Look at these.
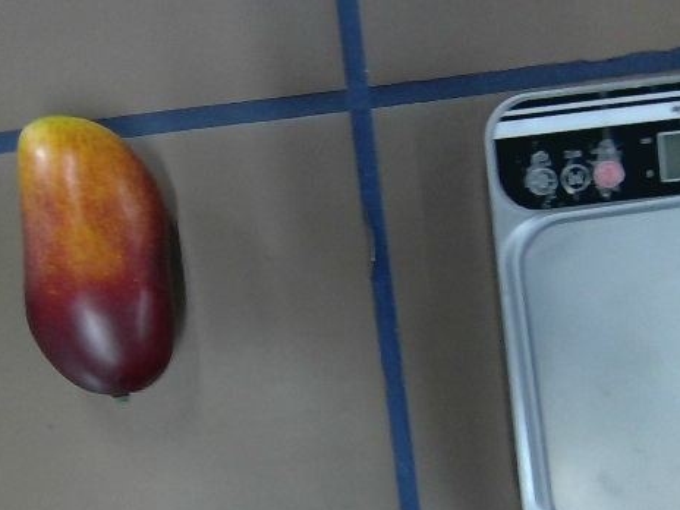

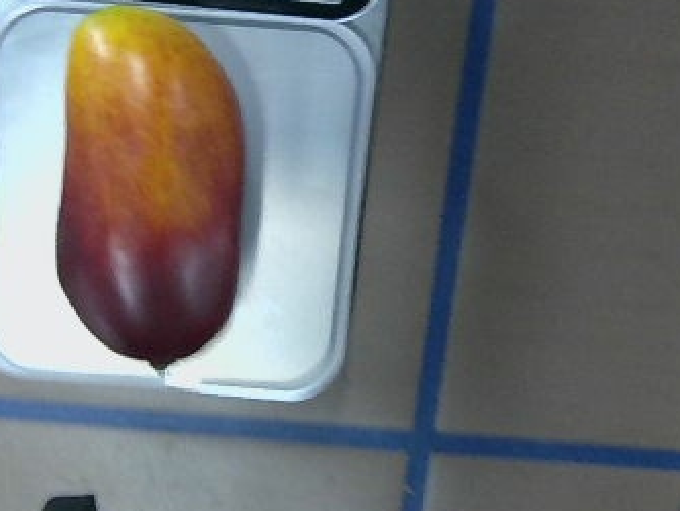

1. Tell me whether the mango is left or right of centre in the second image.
Left
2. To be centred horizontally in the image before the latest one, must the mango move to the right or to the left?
Right
